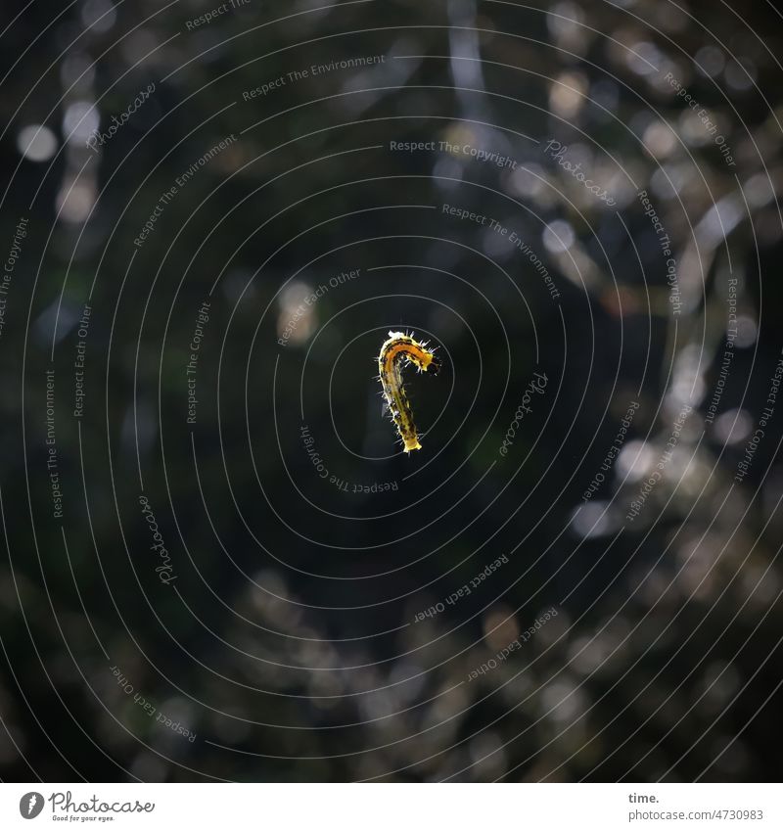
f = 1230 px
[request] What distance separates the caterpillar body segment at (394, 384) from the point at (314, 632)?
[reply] 1.6 in.
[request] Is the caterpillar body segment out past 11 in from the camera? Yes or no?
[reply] No.
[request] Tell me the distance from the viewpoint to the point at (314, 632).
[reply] 7.3 in.
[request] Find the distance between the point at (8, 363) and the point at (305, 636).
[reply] 2.4 in.
